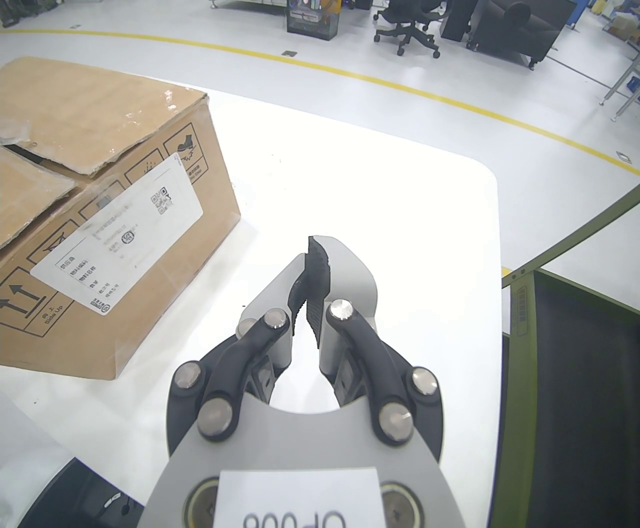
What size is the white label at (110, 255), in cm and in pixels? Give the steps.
Physical size: about 12.7 cm
Endpoints: (65, 294), (191, 185)
Size in pixels = sqrt((191 - 65)^2 + (294 - 185)^2) = 167 px
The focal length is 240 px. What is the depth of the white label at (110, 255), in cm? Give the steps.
Distance from the camera = focal length * physical size / size in pixels = 240 * 12.7 / 167 = 18.3 cm
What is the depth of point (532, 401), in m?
0.36
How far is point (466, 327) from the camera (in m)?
0.27
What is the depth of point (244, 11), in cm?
260.4
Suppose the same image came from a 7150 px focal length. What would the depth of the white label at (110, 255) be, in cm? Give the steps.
Distance from the camera = focal length * physical size / size in pixels = 7150 * 12.7 / 167 = 543.7 cm
